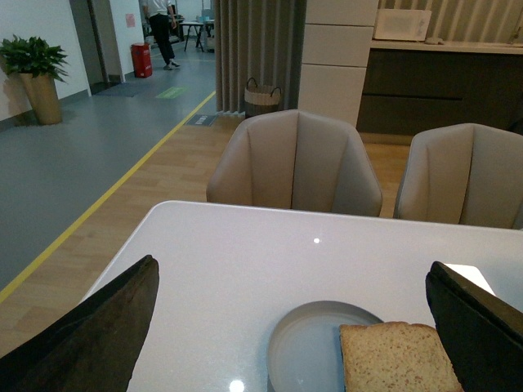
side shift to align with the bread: Right 6.7 inches
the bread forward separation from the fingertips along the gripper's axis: 7.5 inches
